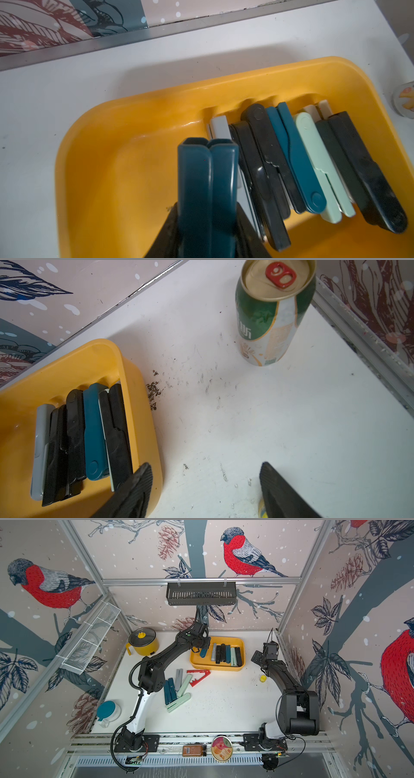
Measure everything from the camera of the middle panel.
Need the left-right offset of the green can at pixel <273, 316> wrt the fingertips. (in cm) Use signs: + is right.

+5

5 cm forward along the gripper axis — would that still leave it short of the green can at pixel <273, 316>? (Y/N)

Y

